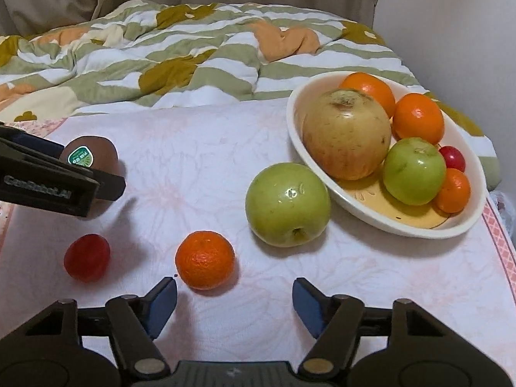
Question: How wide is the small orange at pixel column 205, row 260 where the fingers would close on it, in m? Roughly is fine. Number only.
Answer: 0.04

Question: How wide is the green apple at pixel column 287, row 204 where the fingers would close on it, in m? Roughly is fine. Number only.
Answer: 0.05

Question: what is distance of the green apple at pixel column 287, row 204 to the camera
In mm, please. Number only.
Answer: 164

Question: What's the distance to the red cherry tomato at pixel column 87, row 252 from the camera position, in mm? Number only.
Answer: 169

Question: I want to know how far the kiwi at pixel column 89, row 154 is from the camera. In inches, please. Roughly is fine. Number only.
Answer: 8

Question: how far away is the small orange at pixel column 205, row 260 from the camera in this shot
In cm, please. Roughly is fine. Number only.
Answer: 16

